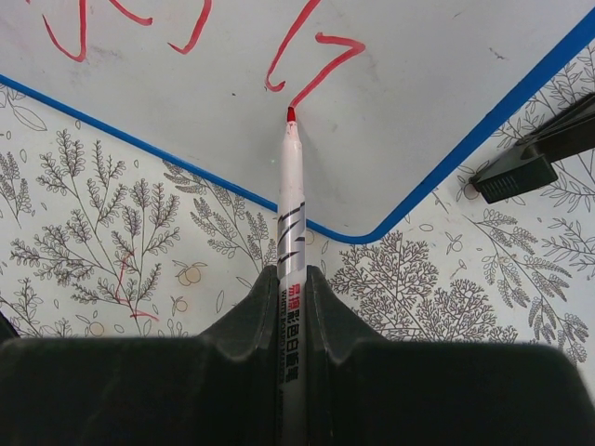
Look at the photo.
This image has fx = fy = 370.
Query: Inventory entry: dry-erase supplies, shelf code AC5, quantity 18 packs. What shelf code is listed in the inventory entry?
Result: AC5
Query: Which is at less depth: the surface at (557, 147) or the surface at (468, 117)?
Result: The surface at (468, 117).
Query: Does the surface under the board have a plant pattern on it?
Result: Yes, it does.
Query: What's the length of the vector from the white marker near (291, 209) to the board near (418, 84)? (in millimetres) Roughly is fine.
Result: About 56mm.
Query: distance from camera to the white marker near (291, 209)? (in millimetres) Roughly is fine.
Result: About 124mm.
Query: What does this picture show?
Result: A black gripper holds a white marker with a red tip against a white board with red marks on it, which lies on a surface with a black-and-white leafy pattern.
